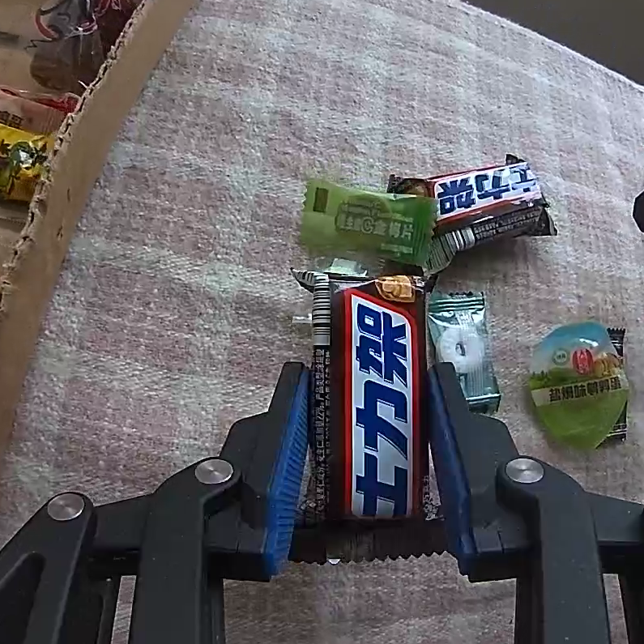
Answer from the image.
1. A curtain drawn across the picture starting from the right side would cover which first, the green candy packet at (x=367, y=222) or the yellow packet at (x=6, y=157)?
the green candy packet
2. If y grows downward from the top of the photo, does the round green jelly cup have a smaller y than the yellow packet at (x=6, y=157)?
no
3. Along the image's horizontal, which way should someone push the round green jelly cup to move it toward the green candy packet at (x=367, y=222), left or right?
left
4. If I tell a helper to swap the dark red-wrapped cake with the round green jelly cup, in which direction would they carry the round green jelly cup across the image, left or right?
left
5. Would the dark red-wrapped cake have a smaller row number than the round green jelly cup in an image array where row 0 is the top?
yes
